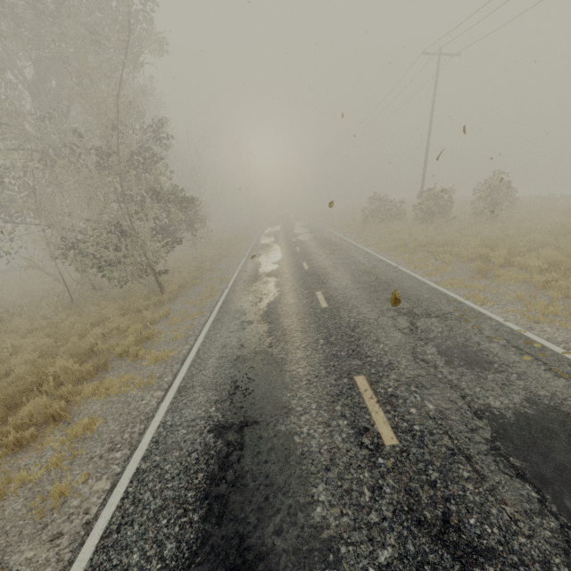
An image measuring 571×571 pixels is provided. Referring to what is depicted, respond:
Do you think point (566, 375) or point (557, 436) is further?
point (566, 375)

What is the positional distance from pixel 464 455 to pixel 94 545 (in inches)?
170

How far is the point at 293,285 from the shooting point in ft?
36.4

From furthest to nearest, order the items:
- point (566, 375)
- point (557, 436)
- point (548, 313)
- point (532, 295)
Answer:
point (532, 295) > point (548, 313) > point (566, 375) > point (557, 436)

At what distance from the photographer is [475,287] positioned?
8.72 meters

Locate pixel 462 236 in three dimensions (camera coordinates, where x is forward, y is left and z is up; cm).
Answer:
(1423, -882, 242)

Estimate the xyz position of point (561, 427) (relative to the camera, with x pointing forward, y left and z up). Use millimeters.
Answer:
(3562, -3446, -1776)

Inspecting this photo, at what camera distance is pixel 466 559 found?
246 centimetres

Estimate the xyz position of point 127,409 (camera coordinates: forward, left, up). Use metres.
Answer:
(5.67, 3.14, -2.47)

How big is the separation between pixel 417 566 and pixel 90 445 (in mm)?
5099

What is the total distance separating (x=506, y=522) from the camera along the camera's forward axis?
8.78ft

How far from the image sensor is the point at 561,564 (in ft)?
7.70

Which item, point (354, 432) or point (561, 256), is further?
point (561, 256)

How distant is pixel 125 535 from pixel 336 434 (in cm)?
271

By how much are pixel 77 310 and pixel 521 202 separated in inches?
1222

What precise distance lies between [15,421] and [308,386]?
18.5 ft

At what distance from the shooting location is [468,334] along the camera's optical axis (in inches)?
235

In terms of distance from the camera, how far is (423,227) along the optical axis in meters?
19.2

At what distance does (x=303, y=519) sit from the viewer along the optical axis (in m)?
2.98

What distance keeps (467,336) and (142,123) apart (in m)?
13.6

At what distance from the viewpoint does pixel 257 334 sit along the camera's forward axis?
24.6ft

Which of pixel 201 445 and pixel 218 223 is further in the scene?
pixel 218 223

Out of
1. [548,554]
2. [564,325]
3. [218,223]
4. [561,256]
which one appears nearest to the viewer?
[548,554]
